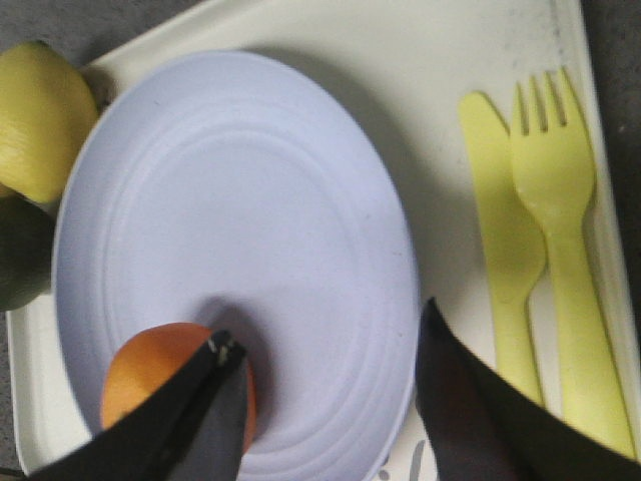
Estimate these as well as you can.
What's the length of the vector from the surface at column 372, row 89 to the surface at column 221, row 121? 9 centimeters
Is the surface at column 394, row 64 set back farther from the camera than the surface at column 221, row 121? no
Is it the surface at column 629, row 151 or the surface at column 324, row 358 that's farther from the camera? the surface at column 324, row 358
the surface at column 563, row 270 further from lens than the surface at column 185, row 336 no
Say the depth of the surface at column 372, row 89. 22 centimeters
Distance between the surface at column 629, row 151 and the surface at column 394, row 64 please 9 centimeters
